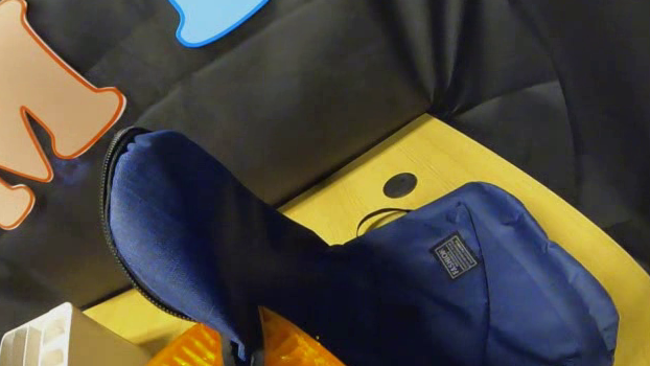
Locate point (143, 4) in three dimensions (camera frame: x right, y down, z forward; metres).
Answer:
(-0.227, -0.274, 0.339)

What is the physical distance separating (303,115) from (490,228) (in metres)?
0.33

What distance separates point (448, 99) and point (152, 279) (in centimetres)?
59.5

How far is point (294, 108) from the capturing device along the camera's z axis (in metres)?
0.49

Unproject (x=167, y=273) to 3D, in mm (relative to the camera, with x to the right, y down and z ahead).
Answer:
(-54, 37, 106)

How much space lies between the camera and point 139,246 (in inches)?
4.18

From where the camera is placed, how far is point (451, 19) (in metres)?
0.49

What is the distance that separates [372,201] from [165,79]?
360 millimetres

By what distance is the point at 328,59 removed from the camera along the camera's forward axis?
465mm

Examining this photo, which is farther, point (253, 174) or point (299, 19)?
point (253, 174)

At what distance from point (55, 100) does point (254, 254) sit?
42.5 cm

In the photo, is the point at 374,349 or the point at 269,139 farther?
the point at 269,139

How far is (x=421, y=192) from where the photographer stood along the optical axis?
1.536ft

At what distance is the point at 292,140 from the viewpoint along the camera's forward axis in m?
0.52

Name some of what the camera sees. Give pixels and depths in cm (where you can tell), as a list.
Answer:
- yellow wooden table (633, 319)
- bookshelf (49, 362): 28.7 cm
- dark blue schoolbag (498, 299): 25.4 cm

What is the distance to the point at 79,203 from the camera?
1.451ft

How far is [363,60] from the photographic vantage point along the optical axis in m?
0.48

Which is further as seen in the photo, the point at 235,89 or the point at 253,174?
the point at 253,174
